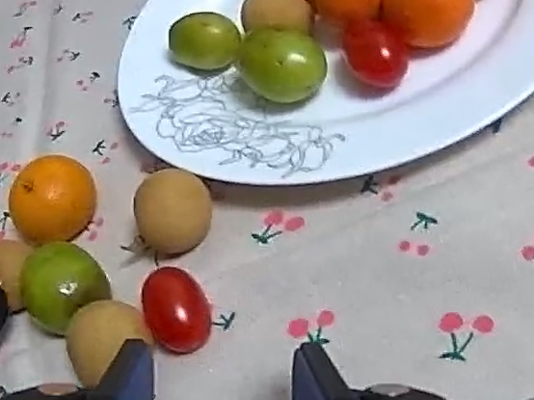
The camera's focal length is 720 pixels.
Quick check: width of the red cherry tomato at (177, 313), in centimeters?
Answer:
~1.9 centimeters
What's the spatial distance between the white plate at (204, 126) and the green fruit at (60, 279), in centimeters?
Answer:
~7.8 centimeters
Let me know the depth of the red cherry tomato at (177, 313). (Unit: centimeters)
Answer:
~20.8 centimeters
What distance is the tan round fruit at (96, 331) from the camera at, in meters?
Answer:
~0.208 meters
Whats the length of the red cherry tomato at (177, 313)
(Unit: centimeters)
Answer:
~2.7 centimeters
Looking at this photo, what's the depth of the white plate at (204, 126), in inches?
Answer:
~10.3 inches
